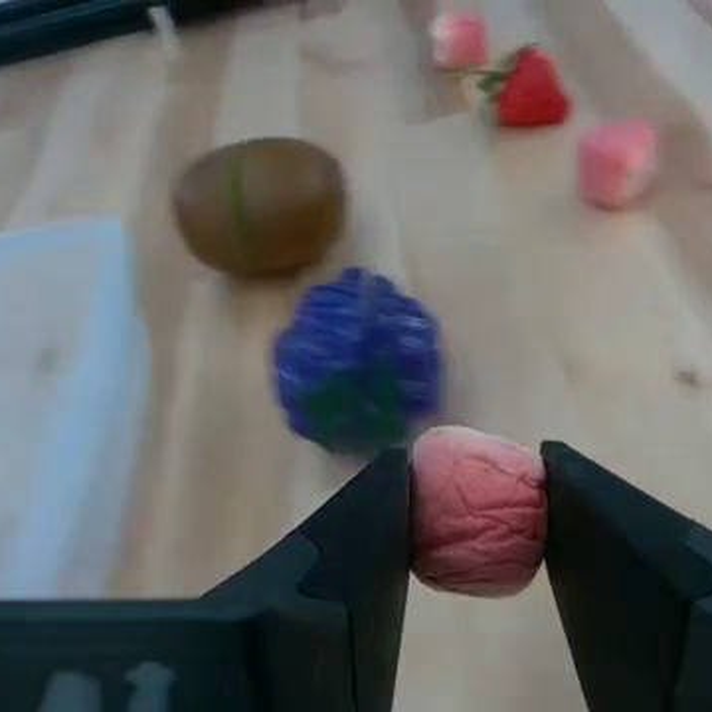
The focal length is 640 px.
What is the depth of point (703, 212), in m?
0.236
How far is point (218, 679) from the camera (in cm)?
3.6
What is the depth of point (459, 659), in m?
0.153
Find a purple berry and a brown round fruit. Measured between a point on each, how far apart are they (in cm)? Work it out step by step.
Purple berry: pixel (356, 356), depth ≈ 16.3 cm
Brown round fruit: pixel (262, 204), depth ≈ 22.7 cm
Gap across the image ≈ 6.7 cm
Depth gap = 22.7 − 16.3 = 6.4 cm
Distance = √(gap across the image² + depth gap²) = √(6.7² + 6.4²) = 9.3 cm
